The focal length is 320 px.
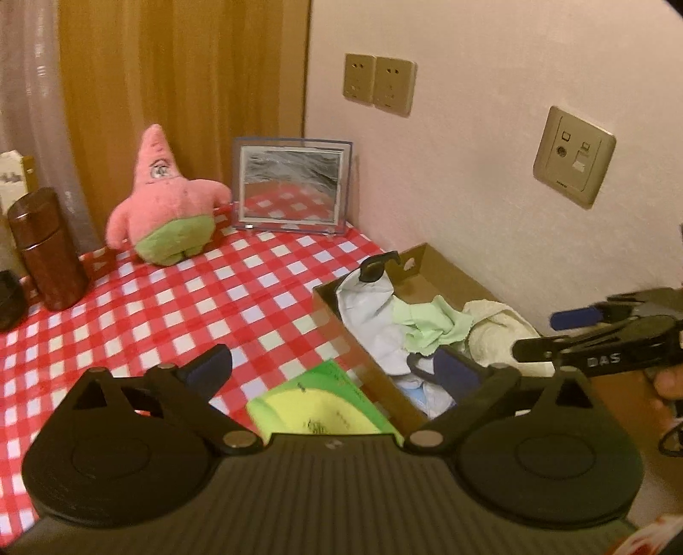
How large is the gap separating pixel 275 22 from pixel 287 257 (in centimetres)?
47.9

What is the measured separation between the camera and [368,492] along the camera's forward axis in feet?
0.144

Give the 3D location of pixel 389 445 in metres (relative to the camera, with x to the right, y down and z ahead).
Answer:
(0.011, 0.035, 0.057)

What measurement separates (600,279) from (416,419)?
0.263 m

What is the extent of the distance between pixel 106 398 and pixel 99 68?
591 mm

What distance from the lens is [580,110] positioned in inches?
8.95

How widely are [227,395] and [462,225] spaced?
38.7 cm

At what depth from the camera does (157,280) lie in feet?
1.578

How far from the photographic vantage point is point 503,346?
0.308 m

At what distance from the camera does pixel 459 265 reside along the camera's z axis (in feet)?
1.505

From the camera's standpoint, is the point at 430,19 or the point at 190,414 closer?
the point at 190,414

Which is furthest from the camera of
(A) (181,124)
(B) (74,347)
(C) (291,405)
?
(A) (181,124)

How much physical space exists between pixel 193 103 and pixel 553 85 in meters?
0.585

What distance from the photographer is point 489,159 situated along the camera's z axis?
354mm

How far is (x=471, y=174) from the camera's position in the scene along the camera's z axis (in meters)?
0.388

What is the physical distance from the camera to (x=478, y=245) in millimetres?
418

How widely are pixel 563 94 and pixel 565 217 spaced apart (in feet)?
0.466

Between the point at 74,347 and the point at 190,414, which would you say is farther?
the point at 74,347

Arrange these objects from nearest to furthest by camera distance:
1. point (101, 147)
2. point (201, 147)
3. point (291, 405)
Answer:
1. point (291, 405)
2. point (101, 147)
3. point (201, 147)

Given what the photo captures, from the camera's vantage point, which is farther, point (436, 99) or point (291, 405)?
point (436, 99)

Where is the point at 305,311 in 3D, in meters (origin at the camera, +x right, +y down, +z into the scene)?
(-0.042, 0.059, 0.458)

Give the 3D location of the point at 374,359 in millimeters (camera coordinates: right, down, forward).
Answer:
(42, 92, 322)

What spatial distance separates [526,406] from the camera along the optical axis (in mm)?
77
